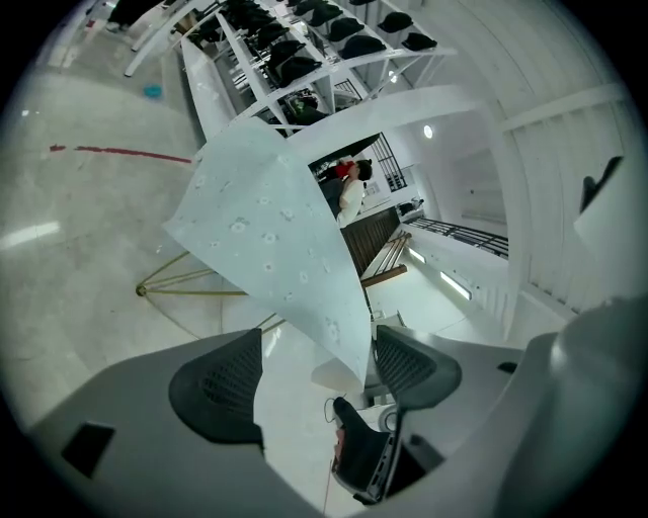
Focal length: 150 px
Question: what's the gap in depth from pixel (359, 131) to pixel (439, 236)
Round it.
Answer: About 8 feet.

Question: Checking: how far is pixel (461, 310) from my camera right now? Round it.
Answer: About 9 feet.

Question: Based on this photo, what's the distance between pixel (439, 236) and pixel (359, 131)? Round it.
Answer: About 13 feet.

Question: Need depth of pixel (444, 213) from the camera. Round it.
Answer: About 20 feet.

